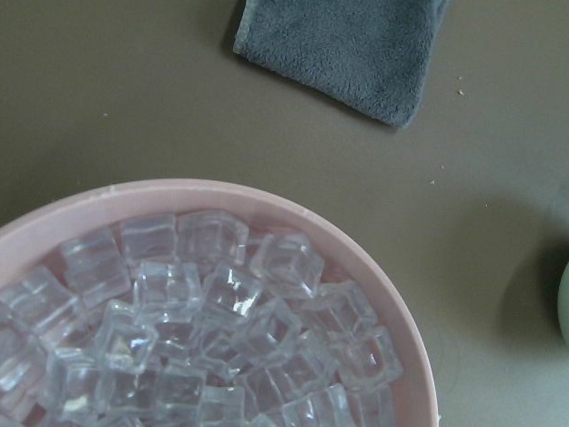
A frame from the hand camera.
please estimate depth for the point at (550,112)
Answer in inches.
about 12.6 inches

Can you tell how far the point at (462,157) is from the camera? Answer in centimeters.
about 29.6 centimeters

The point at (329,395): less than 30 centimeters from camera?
yes

